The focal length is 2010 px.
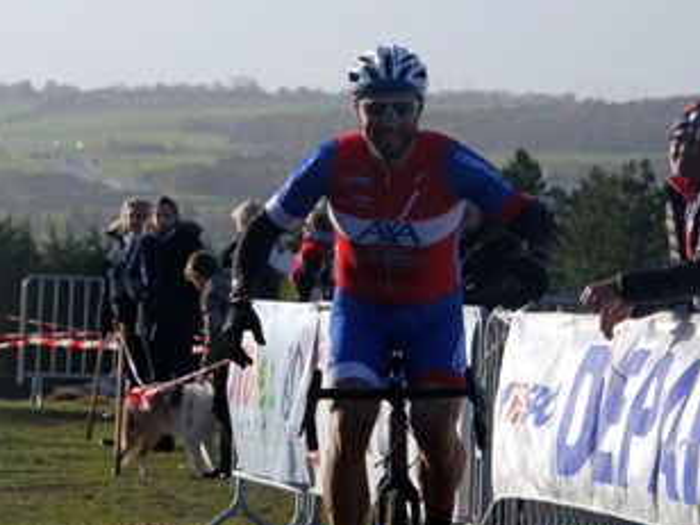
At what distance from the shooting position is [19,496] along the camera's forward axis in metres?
15.3

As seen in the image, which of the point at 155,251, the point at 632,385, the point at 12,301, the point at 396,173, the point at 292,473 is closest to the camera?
the point at 396,173

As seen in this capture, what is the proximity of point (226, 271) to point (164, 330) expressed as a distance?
2.03m

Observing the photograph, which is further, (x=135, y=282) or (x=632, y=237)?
(x=632, y=237)

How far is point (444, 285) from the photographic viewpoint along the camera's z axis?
7.34 metres

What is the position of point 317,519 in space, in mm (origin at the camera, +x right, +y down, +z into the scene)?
(-210, 1641, 12834)

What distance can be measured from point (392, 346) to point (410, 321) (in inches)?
4.9

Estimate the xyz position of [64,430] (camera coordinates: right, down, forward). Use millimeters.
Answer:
(-3094, 1825, 21818)

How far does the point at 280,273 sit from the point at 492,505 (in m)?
8.83

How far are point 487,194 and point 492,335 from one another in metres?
2.99

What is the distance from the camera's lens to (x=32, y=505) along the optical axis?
14.7m

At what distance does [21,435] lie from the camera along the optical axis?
2107cm

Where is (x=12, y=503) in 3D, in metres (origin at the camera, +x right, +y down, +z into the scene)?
(-2.49, 1.78, 14.85)

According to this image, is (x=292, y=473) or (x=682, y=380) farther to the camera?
(x=292, y=473)

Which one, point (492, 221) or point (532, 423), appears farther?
point (532, 423)

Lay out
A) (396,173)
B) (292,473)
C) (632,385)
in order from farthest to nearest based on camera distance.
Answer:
(292,473) → (632,385) → (396,173)

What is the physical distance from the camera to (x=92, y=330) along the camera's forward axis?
28523 millimetres

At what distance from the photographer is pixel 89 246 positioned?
2053 inches

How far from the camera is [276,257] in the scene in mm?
16869

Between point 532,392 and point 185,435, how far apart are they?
7637mm

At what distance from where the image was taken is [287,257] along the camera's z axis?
1724 centimetres

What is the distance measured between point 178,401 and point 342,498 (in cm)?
972

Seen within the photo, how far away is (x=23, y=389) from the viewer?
4361 cm
